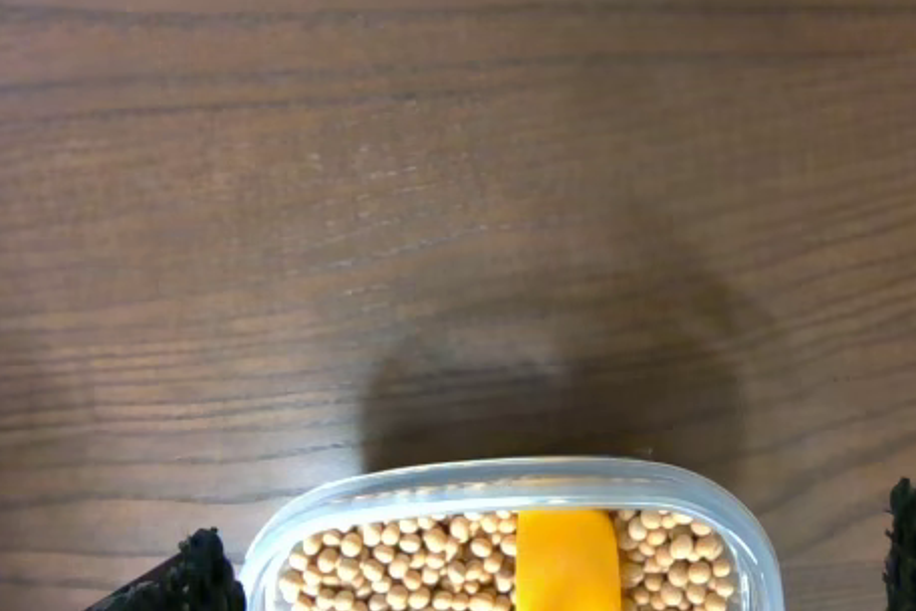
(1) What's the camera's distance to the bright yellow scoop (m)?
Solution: 0.188
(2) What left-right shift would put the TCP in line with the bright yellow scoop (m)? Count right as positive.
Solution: +0.009
